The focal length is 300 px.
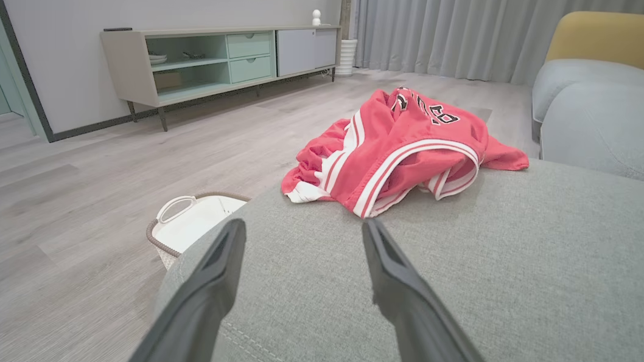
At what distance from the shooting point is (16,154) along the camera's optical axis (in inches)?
51.94

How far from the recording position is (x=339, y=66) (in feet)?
10.700

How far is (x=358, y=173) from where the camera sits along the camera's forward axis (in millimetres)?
323

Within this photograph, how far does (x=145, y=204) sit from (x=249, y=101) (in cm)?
147.9

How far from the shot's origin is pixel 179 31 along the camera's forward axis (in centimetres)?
155.9

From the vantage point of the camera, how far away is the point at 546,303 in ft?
0.705

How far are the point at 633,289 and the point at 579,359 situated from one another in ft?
0.294

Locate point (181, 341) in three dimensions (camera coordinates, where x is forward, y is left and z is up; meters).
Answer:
(0.057, 0.029, -0.034)

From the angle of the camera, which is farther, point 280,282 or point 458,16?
point 458,16

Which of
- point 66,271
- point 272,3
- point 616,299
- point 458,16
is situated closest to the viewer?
point 616,299

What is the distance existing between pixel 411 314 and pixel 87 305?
0.801m

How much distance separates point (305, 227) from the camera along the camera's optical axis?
0.983ft

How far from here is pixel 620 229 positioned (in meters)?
0.285

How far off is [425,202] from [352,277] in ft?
0.440

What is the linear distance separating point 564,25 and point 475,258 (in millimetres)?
2917

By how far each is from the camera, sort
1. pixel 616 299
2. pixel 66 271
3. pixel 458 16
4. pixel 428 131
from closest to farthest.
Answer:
pixel 616 299
pixel 428 131
pixel 66 271
pixel 458 16

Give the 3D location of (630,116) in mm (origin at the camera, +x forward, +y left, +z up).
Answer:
(790, -796, 167)

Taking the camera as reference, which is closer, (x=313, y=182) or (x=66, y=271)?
(x=313, y=182)

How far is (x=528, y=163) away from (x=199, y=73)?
80.72 inches

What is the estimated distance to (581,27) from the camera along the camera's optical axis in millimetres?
2223

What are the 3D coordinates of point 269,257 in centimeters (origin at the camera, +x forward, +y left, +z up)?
(26.6, 4.8, -7.0)

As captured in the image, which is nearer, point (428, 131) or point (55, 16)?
point (428, 131)

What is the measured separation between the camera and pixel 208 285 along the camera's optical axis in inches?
2.85
